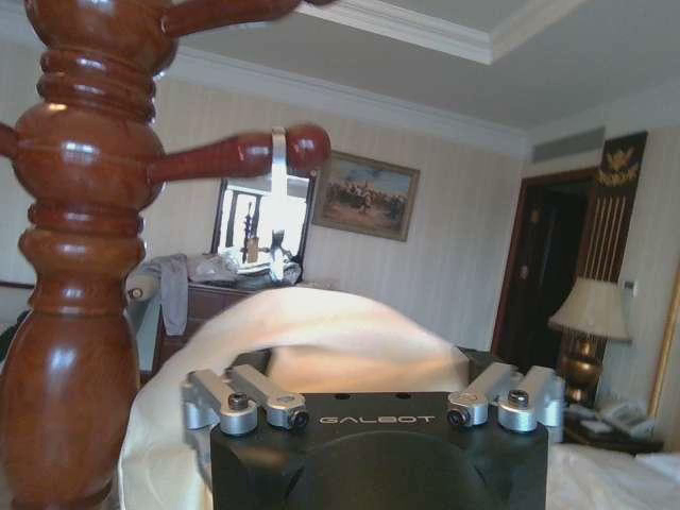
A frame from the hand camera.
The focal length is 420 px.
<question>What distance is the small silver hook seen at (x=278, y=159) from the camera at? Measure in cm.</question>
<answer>26.5</answer>
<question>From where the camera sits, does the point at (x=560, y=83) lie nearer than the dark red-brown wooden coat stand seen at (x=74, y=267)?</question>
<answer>No.</answer>
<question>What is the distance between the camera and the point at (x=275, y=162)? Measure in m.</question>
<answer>0.267</answer>
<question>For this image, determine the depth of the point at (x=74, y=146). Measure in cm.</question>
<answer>24.8</answer>
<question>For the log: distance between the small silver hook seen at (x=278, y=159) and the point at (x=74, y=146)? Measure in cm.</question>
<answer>12.1</answer>
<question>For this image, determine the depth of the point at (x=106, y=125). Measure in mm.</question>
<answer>259</answer>
